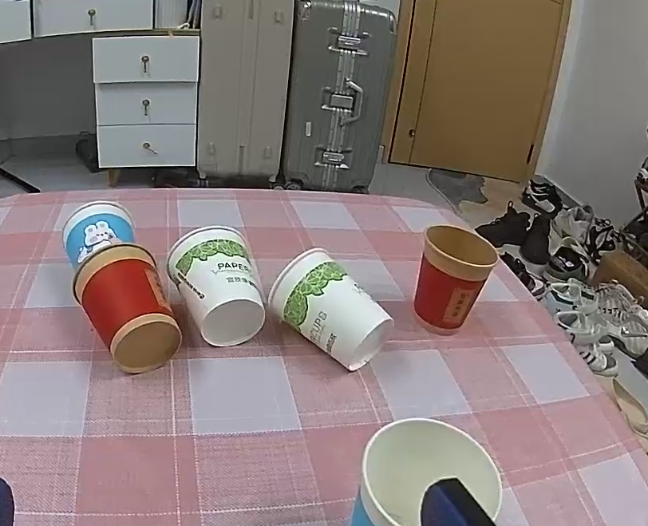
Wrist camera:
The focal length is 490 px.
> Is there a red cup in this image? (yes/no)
yes
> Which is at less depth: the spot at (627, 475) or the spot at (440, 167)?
the spot at (627, 475)
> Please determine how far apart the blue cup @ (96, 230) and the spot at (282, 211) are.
27.7 centimeters
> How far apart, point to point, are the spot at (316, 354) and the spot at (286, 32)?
141.5 centimeters
